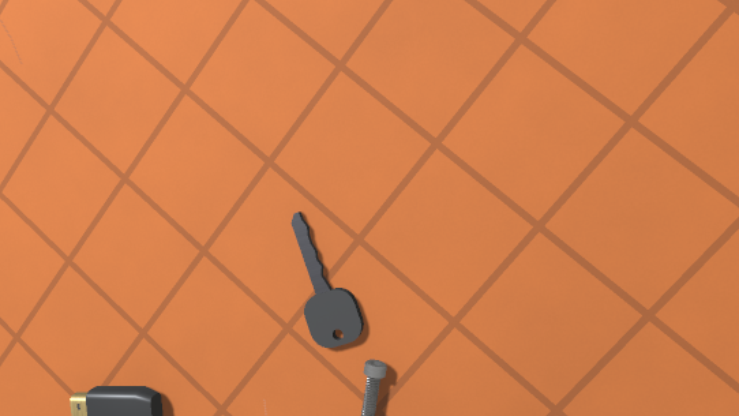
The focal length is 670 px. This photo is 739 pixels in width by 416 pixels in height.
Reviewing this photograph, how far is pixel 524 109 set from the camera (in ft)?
0.723

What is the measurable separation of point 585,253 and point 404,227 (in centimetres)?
6.0

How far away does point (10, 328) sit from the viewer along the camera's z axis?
0.280 metres

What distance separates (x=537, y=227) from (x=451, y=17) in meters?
0.075

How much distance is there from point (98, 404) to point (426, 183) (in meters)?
0.155

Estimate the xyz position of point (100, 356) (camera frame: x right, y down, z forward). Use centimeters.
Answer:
(-11.0, 6.1, 27.0)

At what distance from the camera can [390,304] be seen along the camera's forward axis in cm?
23.8

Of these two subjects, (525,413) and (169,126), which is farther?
(169,126)

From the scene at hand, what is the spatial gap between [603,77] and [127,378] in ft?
0.691

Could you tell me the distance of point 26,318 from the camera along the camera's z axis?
27.8cm

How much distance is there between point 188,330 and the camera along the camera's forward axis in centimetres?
25.9

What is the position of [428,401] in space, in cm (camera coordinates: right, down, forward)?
(2.1, 6.8, 23.7)

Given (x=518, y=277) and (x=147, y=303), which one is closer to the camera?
(x=518, y=277)

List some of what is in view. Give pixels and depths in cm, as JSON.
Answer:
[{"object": "key", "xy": [326, 299], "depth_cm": 24.0}, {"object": "bolt", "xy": [370, 396], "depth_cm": 23.6}, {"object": "plug", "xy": [117, 412], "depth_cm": 25.9}]

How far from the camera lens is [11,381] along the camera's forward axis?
28.2 cm

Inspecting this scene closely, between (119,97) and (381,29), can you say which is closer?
(381,29)

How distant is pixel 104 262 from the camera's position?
10.46 inches

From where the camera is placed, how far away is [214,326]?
0.256m
